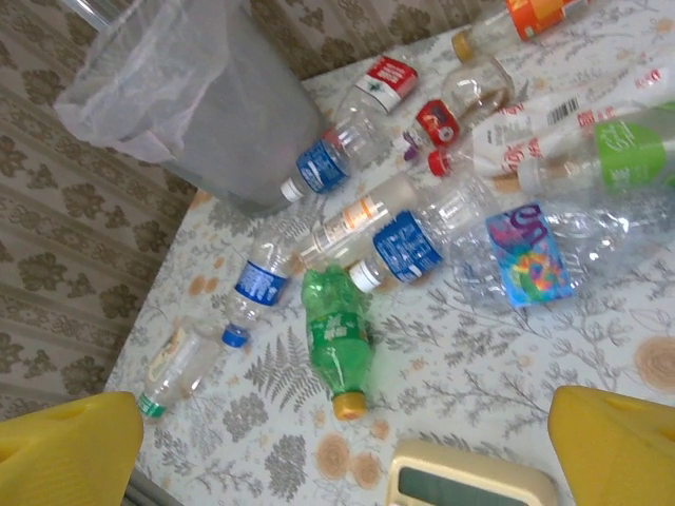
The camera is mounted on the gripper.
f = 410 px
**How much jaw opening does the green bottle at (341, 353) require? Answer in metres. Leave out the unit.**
0.058

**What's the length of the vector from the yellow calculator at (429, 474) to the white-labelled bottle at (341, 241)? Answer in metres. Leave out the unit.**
0.242

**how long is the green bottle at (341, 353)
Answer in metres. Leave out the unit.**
0.154

